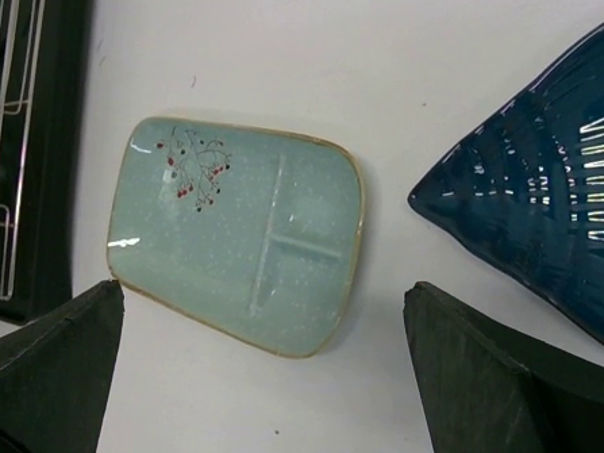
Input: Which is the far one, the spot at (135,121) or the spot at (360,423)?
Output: The spot at (135,121) is farther.
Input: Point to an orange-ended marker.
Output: I can't spot any orange-ended marker.
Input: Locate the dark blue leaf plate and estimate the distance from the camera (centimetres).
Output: (600,196), 25.0 centimetres
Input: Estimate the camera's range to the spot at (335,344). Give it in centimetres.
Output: The spot at (335,344) sits about 33.1 centimetres away.
